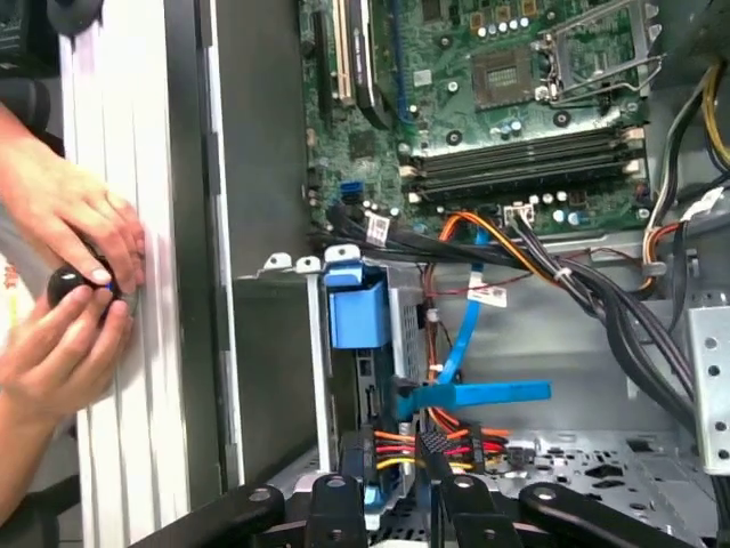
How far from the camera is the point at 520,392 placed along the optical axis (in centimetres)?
18.3

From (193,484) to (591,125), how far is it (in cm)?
32.7

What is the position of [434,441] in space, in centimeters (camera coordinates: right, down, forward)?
(2.4, 5.5, 15.4)

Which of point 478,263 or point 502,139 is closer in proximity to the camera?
point 478,263

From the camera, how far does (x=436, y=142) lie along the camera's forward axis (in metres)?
0.34

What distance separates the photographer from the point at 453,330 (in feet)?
1.12

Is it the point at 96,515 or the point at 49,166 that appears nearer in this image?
the point at 49,166

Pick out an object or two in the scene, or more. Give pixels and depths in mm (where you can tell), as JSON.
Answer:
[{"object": "green motherboard", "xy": [513, 69], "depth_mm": 323}, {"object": "bright blue plastic carrier", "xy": [356, 314], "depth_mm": 209}, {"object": "flat bright blue data cable", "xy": [479, 392]}]

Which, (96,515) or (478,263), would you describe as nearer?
(478,263)

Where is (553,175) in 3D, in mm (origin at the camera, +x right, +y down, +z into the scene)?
(125, -68, 295)

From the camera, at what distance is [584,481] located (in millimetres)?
261

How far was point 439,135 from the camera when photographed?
0.34 meters

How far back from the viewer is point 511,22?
32.2 centimetres

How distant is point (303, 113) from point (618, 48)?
0.23 meters

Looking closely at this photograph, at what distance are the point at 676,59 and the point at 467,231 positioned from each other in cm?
15.9

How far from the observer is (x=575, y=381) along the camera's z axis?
1.055 feet

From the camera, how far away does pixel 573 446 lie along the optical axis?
314 mm

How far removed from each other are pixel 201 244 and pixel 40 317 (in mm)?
292
